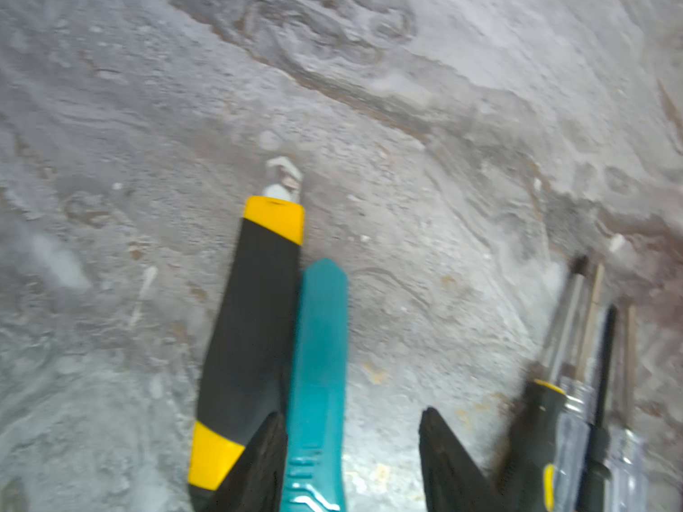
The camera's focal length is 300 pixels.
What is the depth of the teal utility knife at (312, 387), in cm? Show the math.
Real span ≈ 2.7 cm
Edges: (290, 387), (345, 388)
Span in the image = √((345 − 290)² + (388 − 387)²) = 55 px
Depth = focal length × real span ÷ span in the image = 300 × 2.7 ÷ 55 = 14.7 cm
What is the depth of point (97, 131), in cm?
15.0
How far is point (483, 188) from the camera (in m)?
0.178
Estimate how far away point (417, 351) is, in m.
0.165
